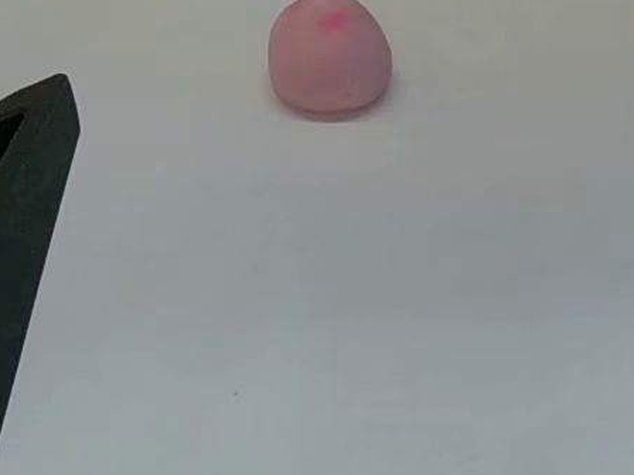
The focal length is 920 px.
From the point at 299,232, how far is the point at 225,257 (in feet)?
0.105

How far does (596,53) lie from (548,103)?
0.178 feet

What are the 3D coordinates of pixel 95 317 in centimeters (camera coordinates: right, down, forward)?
(-8.2, 2.9, 34.8)

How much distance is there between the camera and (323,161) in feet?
1.330

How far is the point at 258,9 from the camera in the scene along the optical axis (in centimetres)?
50.1

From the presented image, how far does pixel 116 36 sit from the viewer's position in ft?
1.599

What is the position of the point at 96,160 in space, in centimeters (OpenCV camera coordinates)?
(-9.9, -3.6, 41.3)

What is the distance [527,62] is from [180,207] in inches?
7.58

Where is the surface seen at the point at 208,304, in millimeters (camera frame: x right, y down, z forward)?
(-41, 24, 350)

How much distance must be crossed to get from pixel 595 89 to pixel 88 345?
264mm

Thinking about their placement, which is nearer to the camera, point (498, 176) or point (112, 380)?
point (112, 380)

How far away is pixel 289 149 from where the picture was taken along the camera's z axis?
0.413m

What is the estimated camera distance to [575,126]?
0.416 meters

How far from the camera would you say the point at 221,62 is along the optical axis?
466 mm

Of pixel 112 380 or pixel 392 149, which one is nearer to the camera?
pixel 112 380

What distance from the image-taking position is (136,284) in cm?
35.8

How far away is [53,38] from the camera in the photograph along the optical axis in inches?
19.20

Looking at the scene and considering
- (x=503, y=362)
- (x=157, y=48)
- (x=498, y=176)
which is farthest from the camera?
(x=157, y=48)

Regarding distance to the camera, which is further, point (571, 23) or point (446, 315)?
point (571, 23)

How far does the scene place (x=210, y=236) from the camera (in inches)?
14.78

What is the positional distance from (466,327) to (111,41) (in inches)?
10.21

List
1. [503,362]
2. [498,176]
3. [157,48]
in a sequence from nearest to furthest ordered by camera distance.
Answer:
[503,362]
[498,176]
[157,48]

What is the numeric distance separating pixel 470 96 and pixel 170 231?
0.159 m
